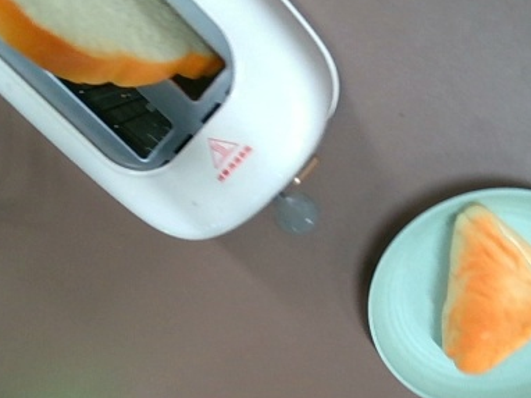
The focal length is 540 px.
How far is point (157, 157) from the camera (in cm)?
28.2
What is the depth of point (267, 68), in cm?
25.5
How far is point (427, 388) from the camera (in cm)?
47.5
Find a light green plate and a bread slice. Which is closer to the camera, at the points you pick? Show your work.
Light green plate: at (406, 294), depth: about 45.9 cm
Bread slice: at (506, 294), depth: about 40.7 cm
Depths: 40.7 < 45.9
Answer: bread slice
